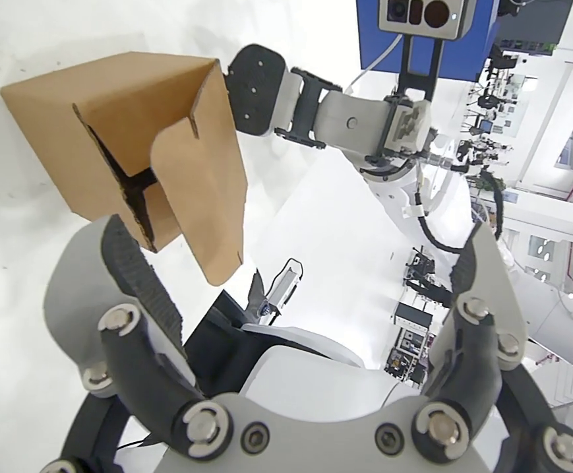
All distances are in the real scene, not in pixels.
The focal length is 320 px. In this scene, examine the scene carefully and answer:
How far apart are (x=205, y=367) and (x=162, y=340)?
2.585ft

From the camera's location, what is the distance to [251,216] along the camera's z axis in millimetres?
376

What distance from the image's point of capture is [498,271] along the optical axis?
0.090 metres

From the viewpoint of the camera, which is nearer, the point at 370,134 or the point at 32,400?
the point at 370,134

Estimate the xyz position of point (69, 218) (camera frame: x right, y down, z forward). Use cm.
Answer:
(-14.0, -1.2, 21.5)

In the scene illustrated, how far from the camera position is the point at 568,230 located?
5565 millimetres

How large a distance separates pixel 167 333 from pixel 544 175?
27.478ft

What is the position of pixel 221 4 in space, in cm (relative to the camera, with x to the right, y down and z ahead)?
(-5.4, -18.9, 24.9)

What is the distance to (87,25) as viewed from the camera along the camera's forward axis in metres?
0.183

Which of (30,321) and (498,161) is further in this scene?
(498,161)

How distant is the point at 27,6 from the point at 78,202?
10.5 cm

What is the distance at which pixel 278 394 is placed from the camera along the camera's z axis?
0.459m

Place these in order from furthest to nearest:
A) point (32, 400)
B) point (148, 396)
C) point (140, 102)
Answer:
point (32, 400) → point (140, 102) → point (148, 396)

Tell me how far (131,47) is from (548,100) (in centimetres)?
804.6

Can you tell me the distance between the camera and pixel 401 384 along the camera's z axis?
1.514 feet

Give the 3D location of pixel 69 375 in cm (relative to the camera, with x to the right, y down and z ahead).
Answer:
(-16.2, 10.4, 25.0)

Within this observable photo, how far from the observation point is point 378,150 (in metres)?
0.208

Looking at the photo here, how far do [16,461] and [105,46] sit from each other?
29.2 centimetres

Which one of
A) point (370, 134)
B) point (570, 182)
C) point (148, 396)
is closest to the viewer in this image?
point (148, 396)

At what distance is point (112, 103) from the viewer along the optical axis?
0.133 meters

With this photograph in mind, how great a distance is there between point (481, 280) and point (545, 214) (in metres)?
7.688

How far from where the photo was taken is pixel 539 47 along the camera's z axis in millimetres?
3904

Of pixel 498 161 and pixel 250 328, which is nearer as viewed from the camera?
pixel 250 328
